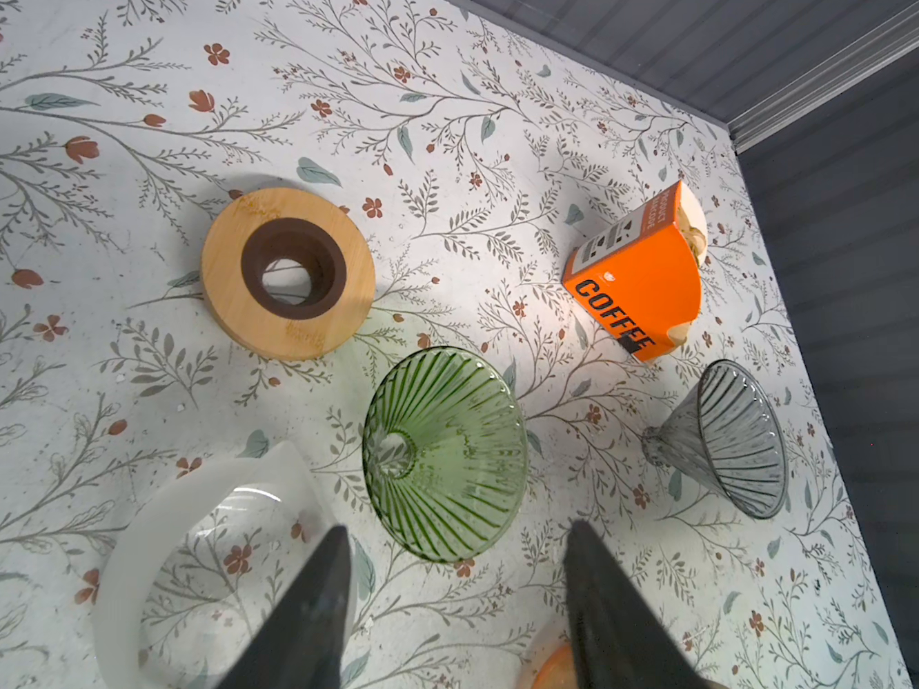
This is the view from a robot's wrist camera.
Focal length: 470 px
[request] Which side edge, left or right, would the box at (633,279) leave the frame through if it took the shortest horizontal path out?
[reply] Right
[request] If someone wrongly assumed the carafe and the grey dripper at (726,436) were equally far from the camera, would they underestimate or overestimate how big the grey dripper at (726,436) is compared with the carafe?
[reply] Underestimate
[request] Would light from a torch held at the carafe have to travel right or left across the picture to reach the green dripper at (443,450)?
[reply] Right
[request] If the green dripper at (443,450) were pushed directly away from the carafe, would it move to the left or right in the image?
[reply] Right
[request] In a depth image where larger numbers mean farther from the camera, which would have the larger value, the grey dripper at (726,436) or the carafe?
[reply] The grey dripper
